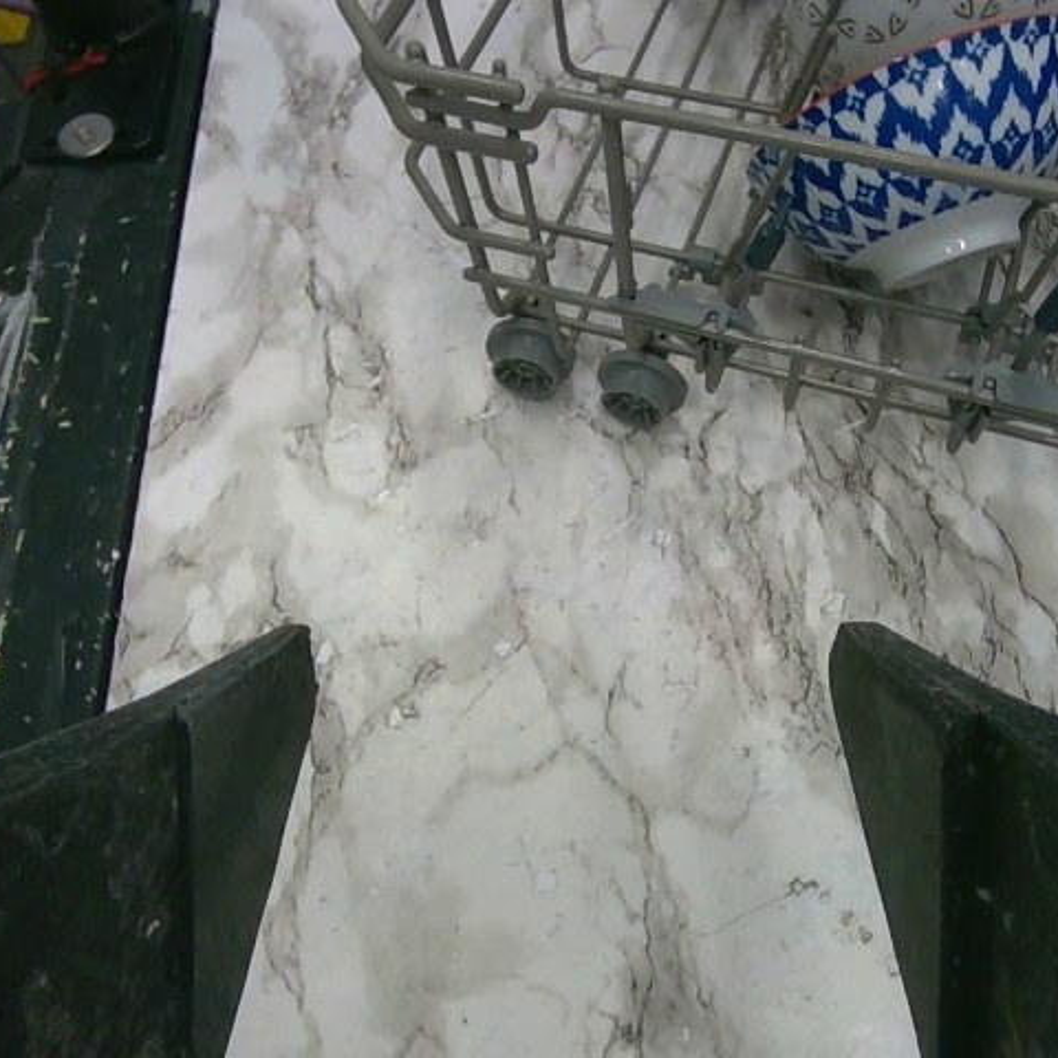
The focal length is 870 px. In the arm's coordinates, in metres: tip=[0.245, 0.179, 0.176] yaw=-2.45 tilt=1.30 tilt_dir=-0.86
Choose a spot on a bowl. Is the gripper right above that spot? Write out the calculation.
Bowl: pixel (992, 98)
Going straight down, the gripper lands at: (612, 782)
Offset right in the image ≈ 0.120 m
Offset up in the image ≈ 0.177 m
Image right, in the arm's axes = (cos(yaw), sin(yaw)) = (cos(-2.45), sin(-2.45)) = (-0.770, -0.638)
Image up, in the arm's axes = (-sin(yaw), cos(yaw)) = (0.638, -0.770)
Move = offset right · image right + offset up · image up = 0.120 · (-0.770, -0.638) + 0.177 · (0.638, -0.770) = (0.021, -0.213) m
Goal = tip + move = (0.245, 0.179) + (0.021, -0.213) = (0.266, -0.034) m
Distance to move = √(0.021² + (-0.213)²) = 0.214 m
Lined up (within 0.02 m)? 0.214 ≥ 0.02, so no
